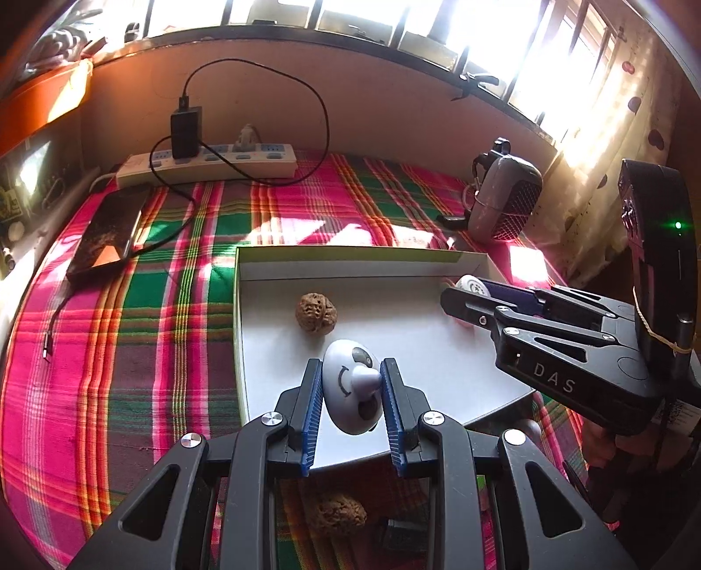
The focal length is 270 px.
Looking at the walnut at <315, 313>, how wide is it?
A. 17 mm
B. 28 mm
B.
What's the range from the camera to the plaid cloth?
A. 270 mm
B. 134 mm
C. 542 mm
B.
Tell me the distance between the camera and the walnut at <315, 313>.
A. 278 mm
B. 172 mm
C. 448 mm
B.
